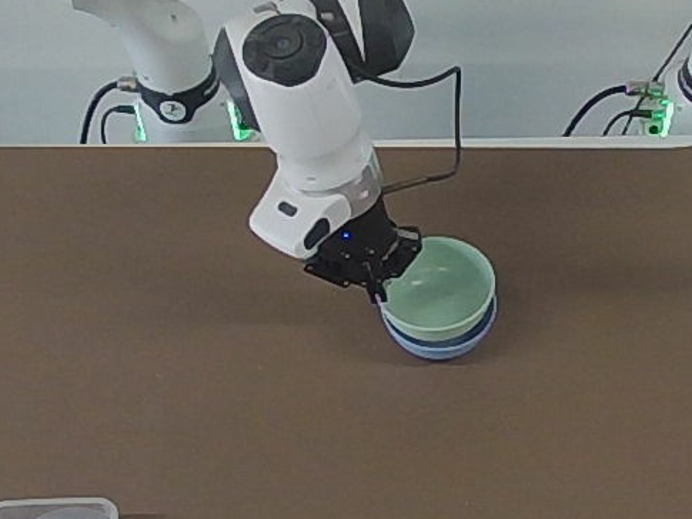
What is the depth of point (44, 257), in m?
1.118
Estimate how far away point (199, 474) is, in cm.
94.9
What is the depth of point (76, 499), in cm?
92.7
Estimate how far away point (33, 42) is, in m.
1.812
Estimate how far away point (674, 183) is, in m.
1.217
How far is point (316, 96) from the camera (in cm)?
69.6
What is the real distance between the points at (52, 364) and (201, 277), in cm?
20.2
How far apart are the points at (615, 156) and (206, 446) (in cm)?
68.6
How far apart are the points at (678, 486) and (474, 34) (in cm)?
120.2
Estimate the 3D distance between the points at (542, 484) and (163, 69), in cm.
78.2
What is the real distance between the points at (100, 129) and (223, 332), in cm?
58.0
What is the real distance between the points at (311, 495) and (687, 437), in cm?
42.3
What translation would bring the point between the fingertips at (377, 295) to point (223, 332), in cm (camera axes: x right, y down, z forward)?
-19.2, 4.3, 6.9
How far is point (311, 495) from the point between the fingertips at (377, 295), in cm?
23.0
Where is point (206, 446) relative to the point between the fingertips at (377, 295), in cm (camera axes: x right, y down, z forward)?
-18.7, 16.7, -2.0
